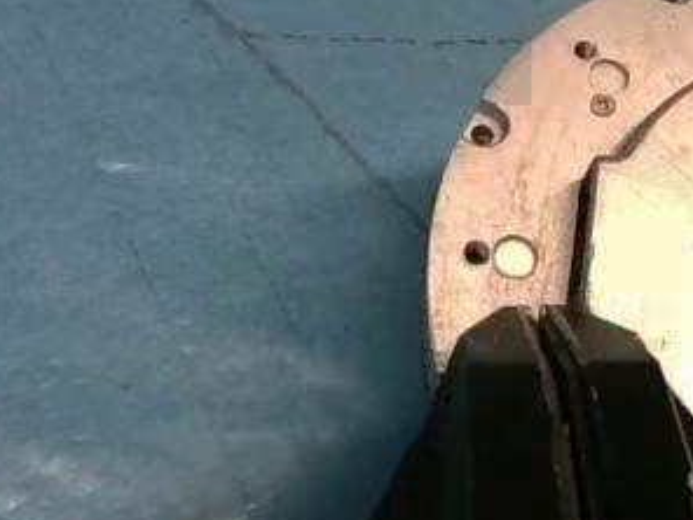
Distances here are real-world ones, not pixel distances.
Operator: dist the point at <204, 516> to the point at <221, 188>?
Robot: 49 mm.
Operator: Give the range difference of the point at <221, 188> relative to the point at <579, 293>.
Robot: 37 mm.
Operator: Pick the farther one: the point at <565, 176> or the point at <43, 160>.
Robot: The point at <43, 160>.
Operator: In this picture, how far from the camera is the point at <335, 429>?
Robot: 128 mm.
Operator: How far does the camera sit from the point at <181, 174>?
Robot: 140 mm.
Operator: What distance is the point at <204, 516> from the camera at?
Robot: 118 mm.
